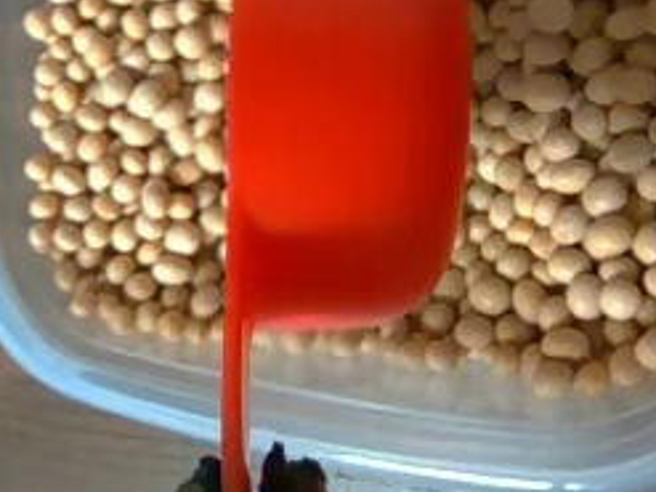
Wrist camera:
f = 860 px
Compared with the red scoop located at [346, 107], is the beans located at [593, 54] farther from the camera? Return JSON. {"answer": true}
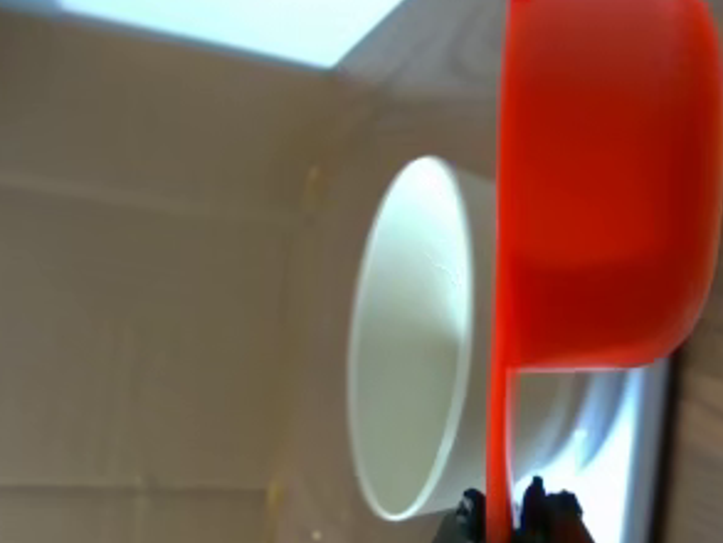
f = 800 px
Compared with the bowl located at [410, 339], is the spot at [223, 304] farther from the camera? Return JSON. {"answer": true}
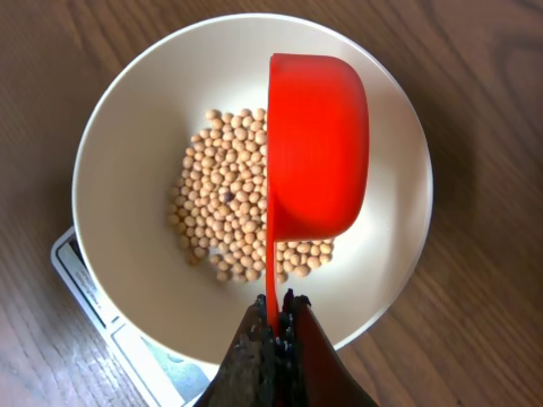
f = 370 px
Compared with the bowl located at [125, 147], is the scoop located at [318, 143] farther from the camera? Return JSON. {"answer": false}
